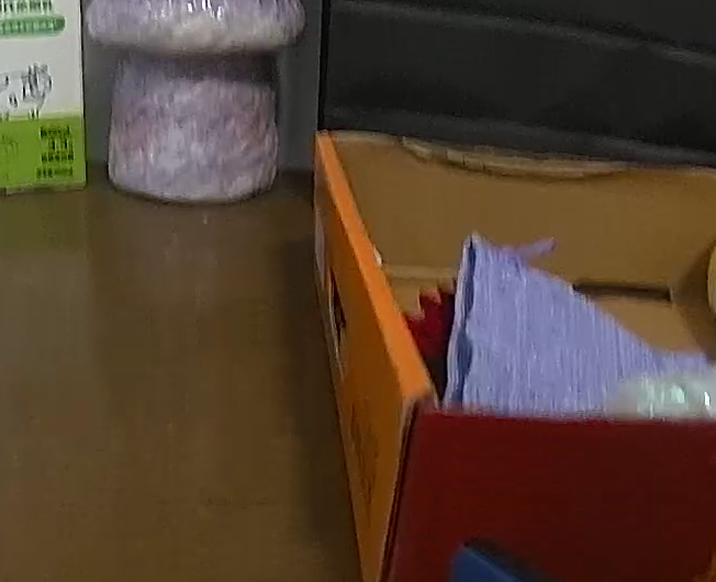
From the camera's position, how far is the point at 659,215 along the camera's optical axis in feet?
1.323

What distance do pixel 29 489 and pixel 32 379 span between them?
0.069 meters

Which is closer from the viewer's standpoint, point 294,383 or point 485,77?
point 294,383

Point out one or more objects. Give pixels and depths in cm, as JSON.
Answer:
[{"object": "brown table", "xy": [66, 379], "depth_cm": 29.8}]

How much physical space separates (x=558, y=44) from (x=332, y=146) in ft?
0.651

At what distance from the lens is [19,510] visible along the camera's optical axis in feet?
0.742

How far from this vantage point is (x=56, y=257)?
0.403 meters

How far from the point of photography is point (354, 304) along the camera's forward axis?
0.792 feet

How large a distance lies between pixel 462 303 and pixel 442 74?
0.228 metres

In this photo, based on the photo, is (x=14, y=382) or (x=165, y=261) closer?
(x=14, y=382)

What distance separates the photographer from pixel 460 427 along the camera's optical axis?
167 millimetres

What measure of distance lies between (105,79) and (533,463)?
431mm

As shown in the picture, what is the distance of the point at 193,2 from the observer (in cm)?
43.2

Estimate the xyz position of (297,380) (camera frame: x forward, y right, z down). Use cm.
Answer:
(31.6, -2.3, 3.4)

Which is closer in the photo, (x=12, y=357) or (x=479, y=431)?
(x=479, y=431)

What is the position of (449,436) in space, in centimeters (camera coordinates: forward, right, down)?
(16.8, 1.9, 3.0)

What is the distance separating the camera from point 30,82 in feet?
1.551

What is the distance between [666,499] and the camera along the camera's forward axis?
18.1 centimetres
